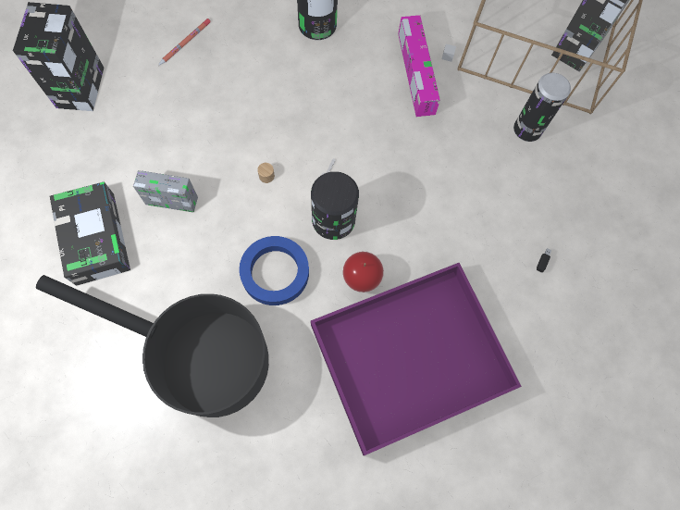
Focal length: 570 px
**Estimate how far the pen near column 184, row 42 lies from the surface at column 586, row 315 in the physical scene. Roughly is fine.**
869 mm.

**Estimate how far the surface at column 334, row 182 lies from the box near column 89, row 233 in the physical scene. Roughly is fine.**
396 mm.

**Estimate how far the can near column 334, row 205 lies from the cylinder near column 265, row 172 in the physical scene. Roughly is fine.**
175 mm.

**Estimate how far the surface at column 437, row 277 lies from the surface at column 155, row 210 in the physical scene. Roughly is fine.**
486 mm.

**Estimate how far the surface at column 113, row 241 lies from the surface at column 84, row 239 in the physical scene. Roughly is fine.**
45 mm.

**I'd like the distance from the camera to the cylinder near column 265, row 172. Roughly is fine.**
972 mm.

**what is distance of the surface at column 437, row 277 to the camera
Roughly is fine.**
930 mm.

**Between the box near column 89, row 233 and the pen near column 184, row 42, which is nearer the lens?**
The box.

